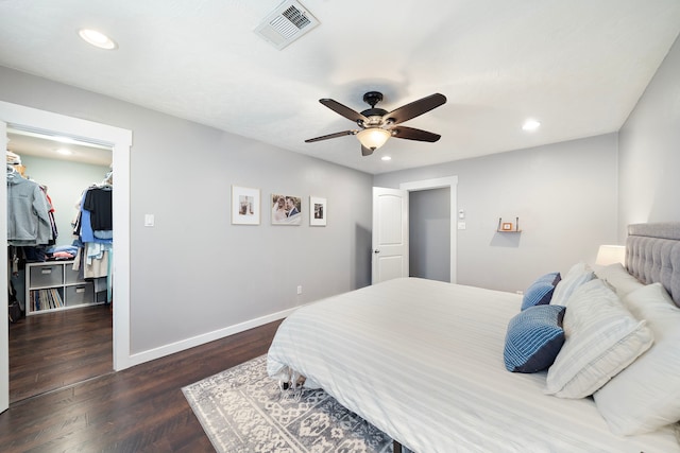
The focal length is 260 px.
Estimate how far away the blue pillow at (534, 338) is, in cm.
112.8
